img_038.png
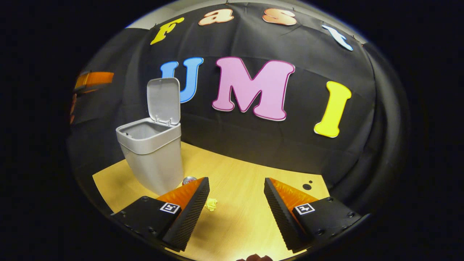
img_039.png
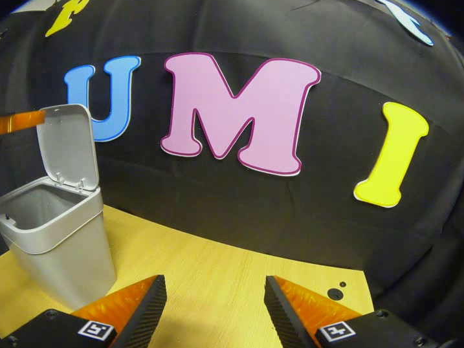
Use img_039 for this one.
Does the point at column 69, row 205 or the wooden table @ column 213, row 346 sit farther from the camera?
The more distant is the point at column 69, row 205.
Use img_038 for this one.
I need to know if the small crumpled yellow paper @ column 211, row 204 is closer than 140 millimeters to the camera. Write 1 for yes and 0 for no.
0
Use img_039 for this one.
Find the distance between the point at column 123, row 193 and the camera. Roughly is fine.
Looks like 674 millimeters.
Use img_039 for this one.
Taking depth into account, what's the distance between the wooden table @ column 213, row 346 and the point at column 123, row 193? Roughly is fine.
My estimate is 628 millimeters.
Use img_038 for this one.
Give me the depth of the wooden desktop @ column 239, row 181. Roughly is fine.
Somewhere near 515 millimeters.
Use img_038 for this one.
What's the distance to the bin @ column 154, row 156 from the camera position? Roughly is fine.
I'd say 281 millimeters.
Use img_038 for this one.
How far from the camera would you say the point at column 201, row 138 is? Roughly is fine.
That's 720 millimeters.
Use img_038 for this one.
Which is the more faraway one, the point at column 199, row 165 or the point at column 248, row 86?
I think the point at column 199, row 165.
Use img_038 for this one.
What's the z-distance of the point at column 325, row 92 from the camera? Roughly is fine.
It's roughly 359 millimeters from the lens.
